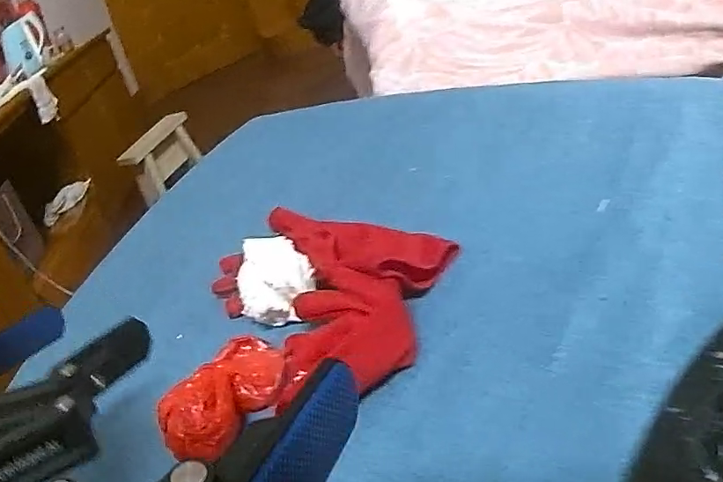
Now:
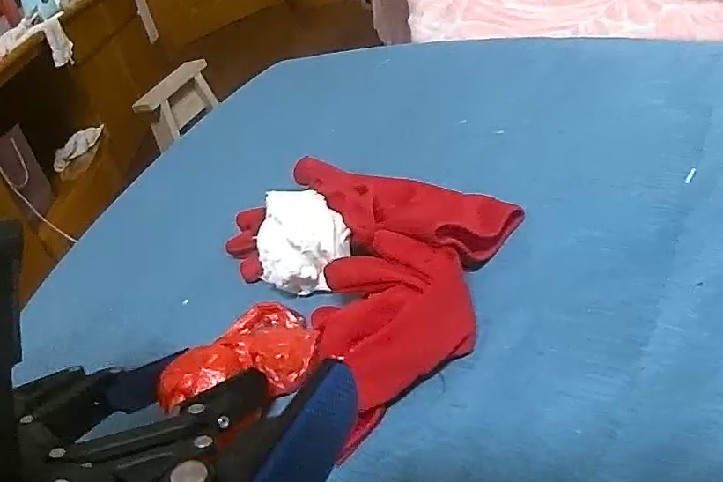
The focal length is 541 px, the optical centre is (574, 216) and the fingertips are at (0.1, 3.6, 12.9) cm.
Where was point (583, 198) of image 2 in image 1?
[510, 229]
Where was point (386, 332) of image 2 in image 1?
[340, 350]
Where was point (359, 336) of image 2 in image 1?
[321, 354]
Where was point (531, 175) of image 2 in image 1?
[468, 212]
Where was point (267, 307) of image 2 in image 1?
[243, 339]
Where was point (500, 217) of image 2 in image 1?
[438, 251]
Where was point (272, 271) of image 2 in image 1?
[251, 307]
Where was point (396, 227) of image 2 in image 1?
[351, 264]
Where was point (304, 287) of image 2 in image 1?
[278, 319]
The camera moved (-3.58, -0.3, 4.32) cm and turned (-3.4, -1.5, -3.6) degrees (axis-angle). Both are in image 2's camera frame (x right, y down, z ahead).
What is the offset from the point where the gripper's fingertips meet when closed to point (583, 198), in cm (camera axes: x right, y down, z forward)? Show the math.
In image 1: (510, 229)
Lens distortion: small
With the camera's turn undone = (510, 229) rotated by (3.4, 1.5, 3.6) degrees = (525, 193)
Disparity in x = 525 - 583 = -58 px
Pixels from centre = 525 - 574 = -49 px
Depth = (focal length * move right - pixels from centre * move ahead) / disparity = (541 * (-3.58) - (-49) * 4.32) / (-58) = (-1936.78 - (-211.68)) / (-58) = -1725.1 / (-58) = 29.7 cm
Right of the camera = (x - centre x) * depth / focal length = (583 - 574) * 29.7 / 541 = 0.5 cm
Down from the camera = (y - centre y) * depth / focal length = (198 - 216) * 29.7 / 541 = -1.0 cm
Offset = (right, down, depth) - fingertips = (0.5, -1.0, 29.7) - (0.1, 3.6, 12.9) = (0.4, -4.6, 16.8) cm
Is that point where the fingertips would close? no
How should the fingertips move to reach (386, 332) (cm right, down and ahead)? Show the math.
In image 1: (340, 350)
Lens distortion: too large to triangulate
Depth by eye ~ 20.4 cm
Right of the camera ~ -7.5 cm
Down from the camera ~ 4.6 cm
Offset = (right, down, depth) - fingertips = (-7.5, 4.6, 20.4) - (0.1, 3.6, 12.9) = (-7.6, 1.0, 7.5) cm
Is that point where the fingertips would close? no
